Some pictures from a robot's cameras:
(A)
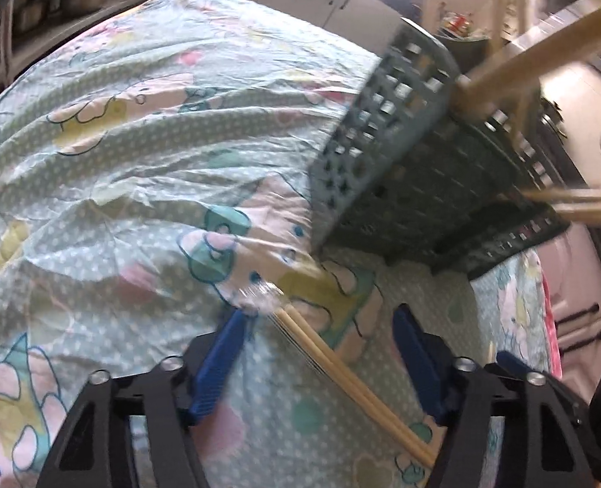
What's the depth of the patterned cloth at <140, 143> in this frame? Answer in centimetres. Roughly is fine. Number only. 13
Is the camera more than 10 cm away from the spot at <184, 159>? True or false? true
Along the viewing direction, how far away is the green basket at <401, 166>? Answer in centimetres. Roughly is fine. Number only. 10
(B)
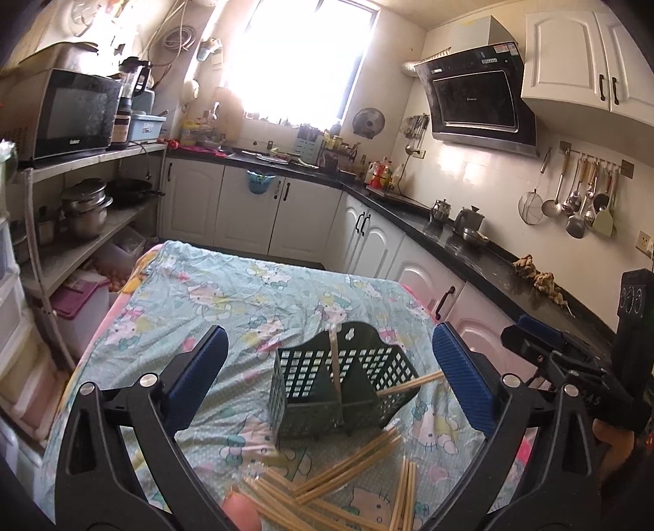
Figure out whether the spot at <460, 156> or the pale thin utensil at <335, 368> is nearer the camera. pale thin utensil at <335, 368>
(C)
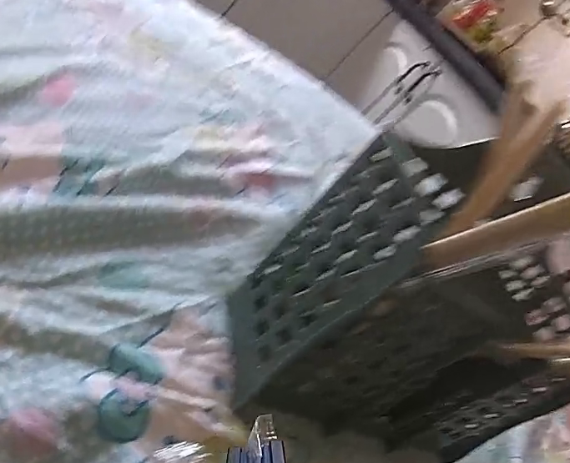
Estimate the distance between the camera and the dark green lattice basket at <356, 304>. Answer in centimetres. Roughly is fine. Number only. 18
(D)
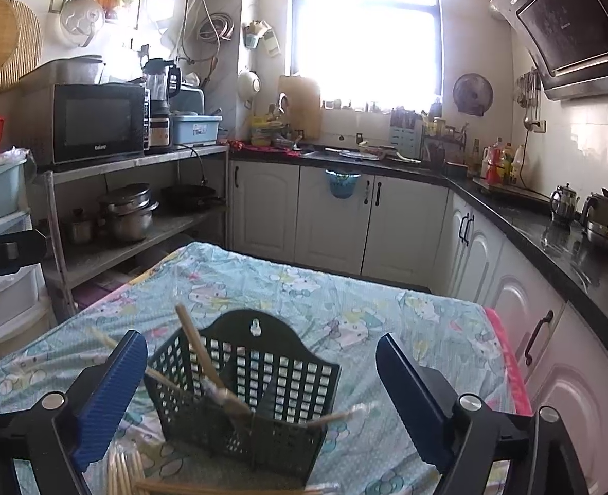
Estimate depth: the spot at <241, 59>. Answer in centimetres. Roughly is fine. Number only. 183
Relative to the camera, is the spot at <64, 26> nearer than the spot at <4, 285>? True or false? false
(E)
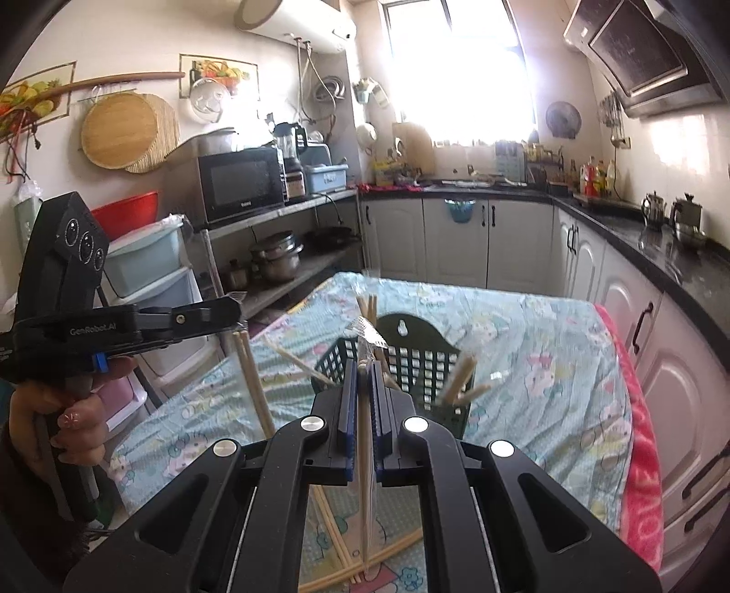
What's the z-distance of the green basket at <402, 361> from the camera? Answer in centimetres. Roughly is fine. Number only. 33
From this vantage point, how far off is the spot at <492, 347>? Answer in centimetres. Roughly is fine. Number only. 47
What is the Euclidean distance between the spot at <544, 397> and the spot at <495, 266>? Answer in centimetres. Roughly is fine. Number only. 143
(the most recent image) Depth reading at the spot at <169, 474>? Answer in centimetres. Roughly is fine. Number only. 27
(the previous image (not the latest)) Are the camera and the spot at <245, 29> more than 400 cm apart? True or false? false
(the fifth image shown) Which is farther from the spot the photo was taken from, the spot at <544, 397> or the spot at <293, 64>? spot at <293, 64>
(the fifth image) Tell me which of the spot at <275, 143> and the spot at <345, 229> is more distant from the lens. spot at <345, 229>
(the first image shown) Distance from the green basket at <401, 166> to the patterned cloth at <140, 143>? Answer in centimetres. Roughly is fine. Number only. 14
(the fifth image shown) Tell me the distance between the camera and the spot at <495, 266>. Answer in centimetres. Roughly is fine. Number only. 160
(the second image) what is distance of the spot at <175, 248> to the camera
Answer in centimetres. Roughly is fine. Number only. 58
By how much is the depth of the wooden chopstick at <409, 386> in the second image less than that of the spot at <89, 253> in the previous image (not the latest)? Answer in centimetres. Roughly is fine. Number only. 74
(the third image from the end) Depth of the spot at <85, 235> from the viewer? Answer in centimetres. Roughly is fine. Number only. 22
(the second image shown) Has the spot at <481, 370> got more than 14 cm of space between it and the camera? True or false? false
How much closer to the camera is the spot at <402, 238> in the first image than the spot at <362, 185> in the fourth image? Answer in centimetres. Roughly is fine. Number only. 149
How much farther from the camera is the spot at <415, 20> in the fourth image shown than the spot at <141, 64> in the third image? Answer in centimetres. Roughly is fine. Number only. 139
